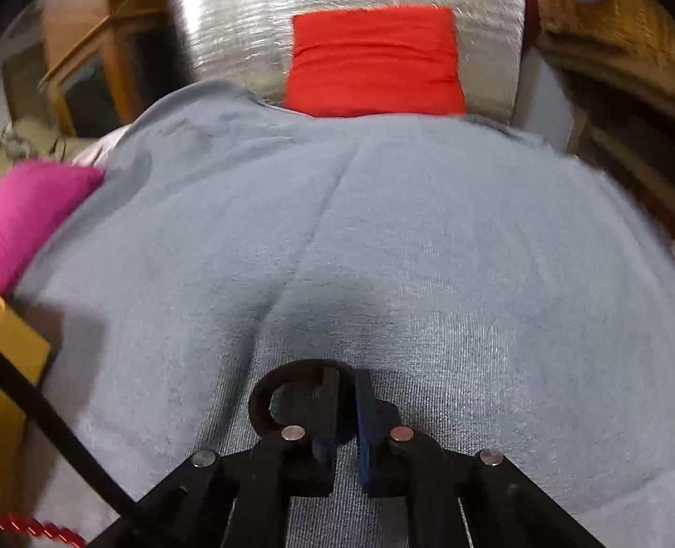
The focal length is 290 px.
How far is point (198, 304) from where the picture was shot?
6.60 inches

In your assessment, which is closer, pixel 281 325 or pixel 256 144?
pixel 281 325

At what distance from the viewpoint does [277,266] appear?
7.25 inches

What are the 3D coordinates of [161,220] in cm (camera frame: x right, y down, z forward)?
(-18.1, -5.9, 25.6)

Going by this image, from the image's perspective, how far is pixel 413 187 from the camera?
24.5cm

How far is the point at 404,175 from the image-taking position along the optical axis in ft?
0.859

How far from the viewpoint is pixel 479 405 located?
0.110 meters

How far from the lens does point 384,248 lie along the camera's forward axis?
0.187 m

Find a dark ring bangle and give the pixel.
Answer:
[263,394]

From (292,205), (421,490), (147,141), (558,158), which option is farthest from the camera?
(147,141)

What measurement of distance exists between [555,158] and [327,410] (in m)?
0.474

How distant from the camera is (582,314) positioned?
0.448ft

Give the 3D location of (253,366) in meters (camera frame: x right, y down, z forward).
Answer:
(-0.042, 0.045, 0.134)

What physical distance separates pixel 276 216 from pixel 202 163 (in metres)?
0.200

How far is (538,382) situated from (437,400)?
58 mm

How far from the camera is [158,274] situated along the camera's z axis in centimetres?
19.6

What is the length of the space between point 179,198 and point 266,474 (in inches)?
12.25

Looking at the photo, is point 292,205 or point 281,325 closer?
point 281,325
